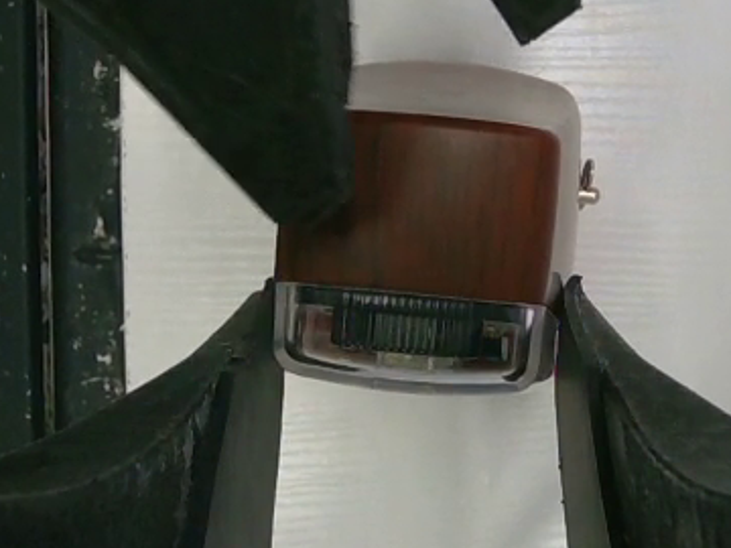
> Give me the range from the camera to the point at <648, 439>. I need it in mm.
Looks like 79 millimeters.
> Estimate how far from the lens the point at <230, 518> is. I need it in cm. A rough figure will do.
Depth: 10 centimeters.
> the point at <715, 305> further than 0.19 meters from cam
Yes.
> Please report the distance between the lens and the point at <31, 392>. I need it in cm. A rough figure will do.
It's about 33 centimeters away.
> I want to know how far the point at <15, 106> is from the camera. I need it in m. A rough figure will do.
0.32 meters.
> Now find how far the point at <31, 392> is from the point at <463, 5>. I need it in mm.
Looks like 224 millimeters.
